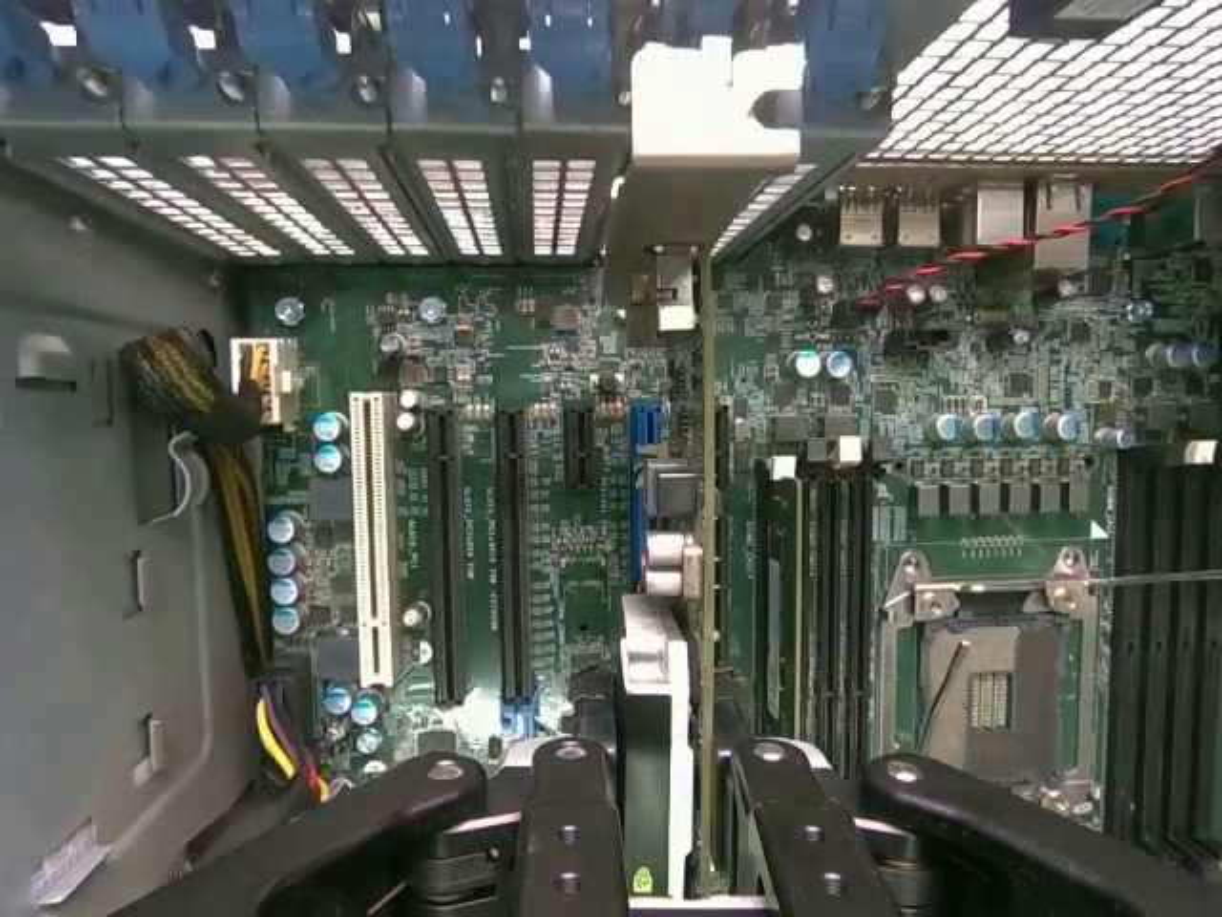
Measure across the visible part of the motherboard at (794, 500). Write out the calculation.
Real span ≈ 27.6 cm
Edge pixels: (264, 474), (1116, 517)
Span in the image = √((1116 − 264)² + (517 − 474)²) = 853 px
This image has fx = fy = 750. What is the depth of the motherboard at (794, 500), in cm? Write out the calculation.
Distance from the camera = focal length × real span ÷ span in the image = 750 × 27.6 ÷ 853 = 24.3 cm
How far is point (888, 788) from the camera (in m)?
0.098
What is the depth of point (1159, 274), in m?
0.246
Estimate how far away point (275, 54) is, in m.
0.106
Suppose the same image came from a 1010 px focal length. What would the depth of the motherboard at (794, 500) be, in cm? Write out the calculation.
Distance from the camera = focal length × real span ÷ span in the image = 1010 × 27.6 ÷ 853 = 32.7 cm
